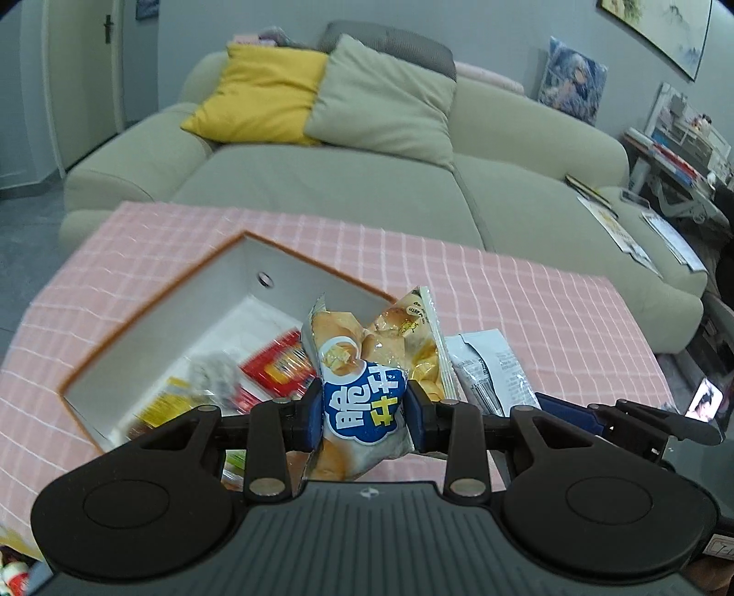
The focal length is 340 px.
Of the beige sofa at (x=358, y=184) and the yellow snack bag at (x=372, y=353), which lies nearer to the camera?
the yellow snack bag
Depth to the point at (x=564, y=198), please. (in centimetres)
around 96.9 cm
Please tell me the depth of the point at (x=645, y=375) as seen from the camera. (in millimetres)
around 487 mm
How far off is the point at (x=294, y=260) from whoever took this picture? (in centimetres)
around 38.2 cm
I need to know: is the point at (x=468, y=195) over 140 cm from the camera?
nope
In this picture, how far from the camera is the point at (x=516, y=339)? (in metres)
around 0.495 m
